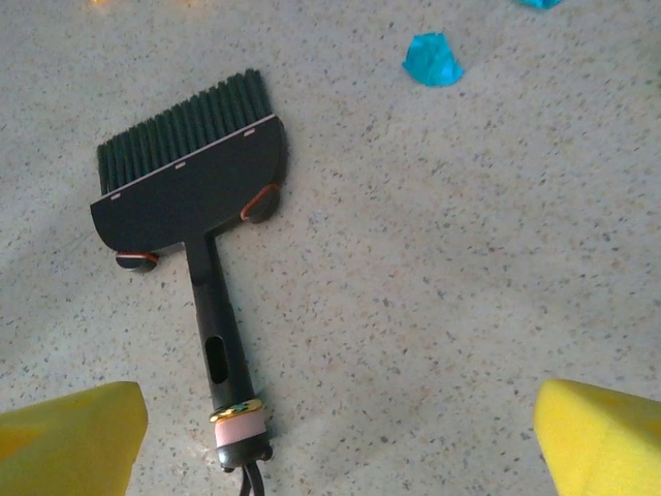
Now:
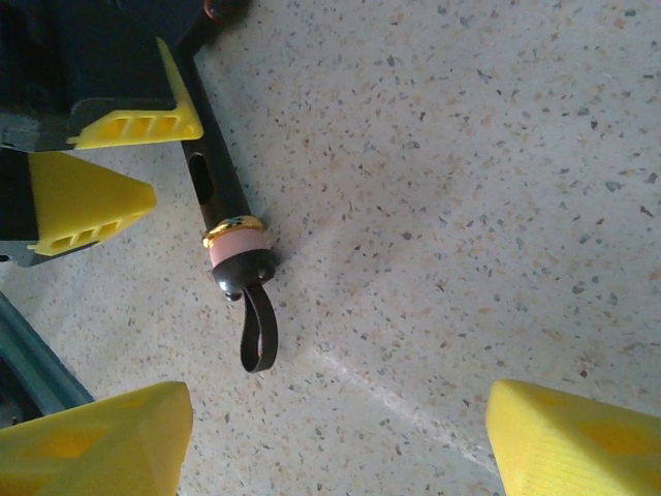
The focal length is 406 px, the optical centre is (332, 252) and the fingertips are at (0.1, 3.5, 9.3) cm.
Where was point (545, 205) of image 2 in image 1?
[484, 439]
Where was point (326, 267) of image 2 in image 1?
[313, 450]
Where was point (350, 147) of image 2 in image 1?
[346, 357]
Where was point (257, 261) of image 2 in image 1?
[260, 444]
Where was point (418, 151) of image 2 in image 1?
[399, 376]
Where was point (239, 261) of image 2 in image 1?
[244, 444]
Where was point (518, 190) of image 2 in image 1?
[467, 424]
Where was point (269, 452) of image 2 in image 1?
out of view
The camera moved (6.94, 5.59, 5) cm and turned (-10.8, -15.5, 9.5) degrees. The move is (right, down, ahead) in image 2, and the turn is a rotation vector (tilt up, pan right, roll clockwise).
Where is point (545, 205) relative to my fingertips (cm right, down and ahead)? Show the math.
In image 1: (484, 439)
Lens distortion: small
With the camera's turn undone = (484, 439) rotated by (10.8, 15.5, -9.5) degrees = (638, 336)
Shift in y = 336 - 205 = 131 px
Pixels from centre = 336 - 252 = 84 px
Depth = (focal length · move down - pixels from centre · move ahead) / shift = (406 · 5.59 - 84 · 5) / 131 = (2269.54 - 420) / 131 = 1849.54 / 131 = 14.1 cm
Right of the camera = (x - centre x) · depth / focal length = (545 - 332) · 14.1 / 406 = 7.4 cm
Down from the camera = (y - centre y) · depth / focal length = (205 - 252) · 14.1 / 406 = -1.6 cm
Offset = (right, down, depth) - fingertips = (7.4, -1.6, 14.1) - (0.1, 3.5, 9.3) = (7.3, -5.1, 4.8) cm
If I closed now, would that point be between the fingertips? no
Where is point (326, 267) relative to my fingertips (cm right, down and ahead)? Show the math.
In image 1: (313, 450)
Lens distortion: small
With the camera's turn undone = (313, 450) rotated by (10.8, 15.5, -9.5) degrees = (448, 359)
Shift in x = 448 - 326 = 122 px
Pixels from centre = 448 - 332 = 116 px
Depth = (focal length · move right - pixels from centre · move ahead) / shift = (406 · 6.94 - 116 · 5) / 122 = (2817.64 - 580) / 122 = 2237.64 / 122 = 18.3 cm
Right of the camera = (x - centre x) · depth / focal length = (326 - 332) · 18.3 / 406 = -0.3 cm
Down from the camera = (y - centre y) · depth / focal length = (267 - 252) · 18.3 / 406 = 0.7 cm
Offset = (right, down, depth) - fingertips = (-0.3, 0.7, 18.3) - (0.1, 3.5, 9.3) = (-0.4, -2.8, 9.0) cm
If I closed now, would that point be between the fingertips? no
